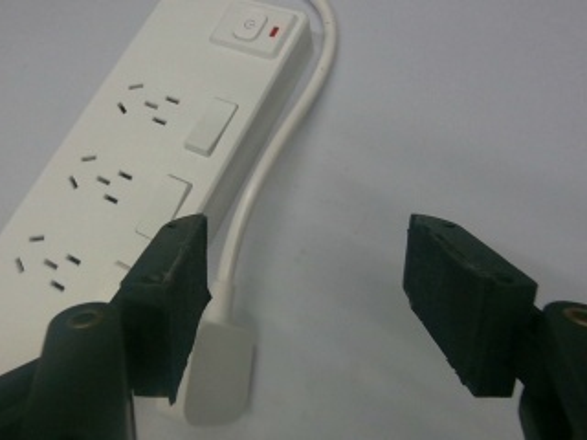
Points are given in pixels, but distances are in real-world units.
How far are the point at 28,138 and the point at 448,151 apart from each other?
9.13 inches

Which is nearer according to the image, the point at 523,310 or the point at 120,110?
the point at 523,310

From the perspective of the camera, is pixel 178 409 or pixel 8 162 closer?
pixel 178 409

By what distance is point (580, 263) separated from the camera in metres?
0.17

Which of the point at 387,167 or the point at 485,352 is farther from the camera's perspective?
the point at 387,167

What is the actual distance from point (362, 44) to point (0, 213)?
218 millimetres

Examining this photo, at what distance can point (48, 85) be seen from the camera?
0.24m

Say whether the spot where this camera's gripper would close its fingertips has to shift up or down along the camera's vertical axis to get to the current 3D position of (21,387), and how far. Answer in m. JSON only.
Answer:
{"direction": "down", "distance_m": 0.018}

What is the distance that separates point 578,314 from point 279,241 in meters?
0.13

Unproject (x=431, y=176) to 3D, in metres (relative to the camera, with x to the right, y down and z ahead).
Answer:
(0.063, -0.020, 0.185)

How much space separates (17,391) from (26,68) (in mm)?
260

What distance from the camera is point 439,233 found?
9.0 cm

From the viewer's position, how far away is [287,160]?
197mm

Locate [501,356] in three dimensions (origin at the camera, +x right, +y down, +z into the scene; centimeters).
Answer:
(3.8, 2.5, 7.4)

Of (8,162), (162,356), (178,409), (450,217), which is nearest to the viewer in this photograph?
(162,356)

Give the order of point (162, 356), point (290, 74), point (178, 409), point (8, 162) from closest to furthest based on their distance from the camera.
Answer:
point (162, 356) < point (178, 409) < point (290, 74) < point (8, 162)

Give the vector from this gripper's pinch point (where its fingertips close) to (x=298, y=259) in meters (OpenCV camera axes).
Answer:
(0.000, 0.009, 0.067)

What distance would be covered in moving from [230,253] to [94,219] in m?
0.07

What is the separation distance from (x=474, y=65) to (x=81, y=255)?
20.6 centimetres

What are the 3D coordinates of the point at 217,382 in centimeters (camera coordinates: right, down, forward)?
(-2.8, 5.9, 14.3)

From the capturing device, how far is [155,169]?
6.94 inches

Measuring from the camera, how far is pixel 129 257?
0.534ft

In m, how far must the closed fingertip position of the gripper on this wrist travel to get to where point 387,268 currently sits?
0.07

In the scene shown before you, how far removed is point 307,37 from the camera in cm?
20.3

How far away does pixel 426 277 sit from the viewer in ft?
0.30

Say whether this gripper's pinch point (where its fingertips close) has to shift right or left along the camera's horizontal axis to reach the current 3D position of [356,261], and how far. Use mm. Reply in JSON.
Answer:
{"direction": "right", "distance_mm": 25}

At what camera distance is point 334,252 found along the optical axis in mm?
178
